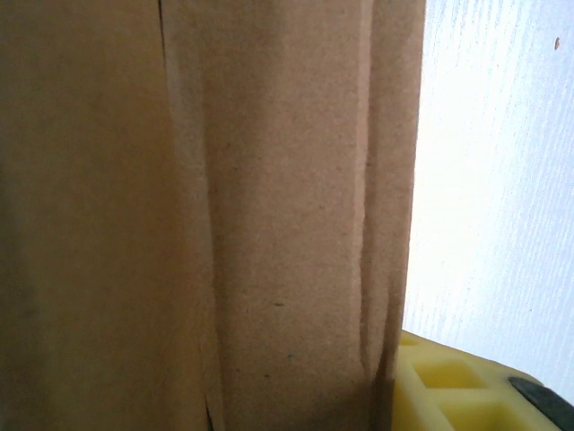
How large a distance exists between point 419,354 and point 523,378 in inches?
0.71

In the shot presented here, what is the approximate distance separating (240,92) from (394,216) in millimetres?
36

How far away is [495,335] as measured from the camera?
0.568 feet

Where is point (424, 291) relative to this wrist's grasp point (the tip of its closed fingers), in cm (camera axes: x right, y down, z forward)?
(6.6, 0.2, 7.6)

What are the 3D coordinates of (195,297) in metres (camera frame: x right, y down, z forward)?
(-0.018, 0.016, 0.070)

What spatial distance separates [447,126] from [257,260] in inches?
5.00

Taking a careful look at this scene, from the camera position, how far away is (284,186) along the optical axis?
6.6 centimetres

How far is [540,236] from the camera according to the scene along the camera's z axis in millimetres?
165

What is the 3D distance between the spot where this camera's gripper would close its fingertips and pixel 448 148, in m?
0.117

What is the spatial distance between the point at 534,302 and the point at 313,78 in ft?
0.569

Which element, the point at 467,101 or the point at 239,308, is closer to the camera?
the point at 239,308

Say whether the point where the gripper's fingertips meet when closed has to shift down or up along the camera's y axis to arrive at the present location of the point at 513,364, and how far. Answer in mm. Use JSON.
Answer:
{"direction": "down", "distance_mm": 40}

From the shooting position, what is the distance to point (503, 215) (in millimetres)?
163

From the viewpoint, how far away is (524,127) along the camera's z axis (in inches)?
6.18

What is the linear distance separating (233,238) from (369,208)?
2.6cm

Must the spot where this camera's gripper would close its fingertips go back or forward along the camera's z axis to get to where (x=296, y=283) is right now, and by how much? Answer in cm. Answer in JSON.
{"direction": "back", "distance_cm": 2.3}

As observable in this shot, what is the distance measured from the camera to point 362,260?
0.222 ft

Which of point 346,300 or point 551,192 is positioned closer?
point 346,300

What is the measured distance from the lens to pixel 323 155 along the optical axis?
0.210 feet

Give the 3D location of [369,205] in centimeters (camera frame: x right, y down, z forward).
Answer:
(1.6, -0.2, 6.5)

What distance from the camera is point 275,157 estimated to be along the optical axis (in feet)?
0.211

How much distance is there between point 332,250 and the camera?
0.068 m

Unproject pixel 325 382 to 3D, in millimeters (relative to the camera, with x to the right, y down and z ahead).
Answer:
(9, 35, 73)

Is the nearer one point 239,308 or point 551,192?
point 239,308

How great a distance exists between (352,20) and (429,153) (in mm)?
114
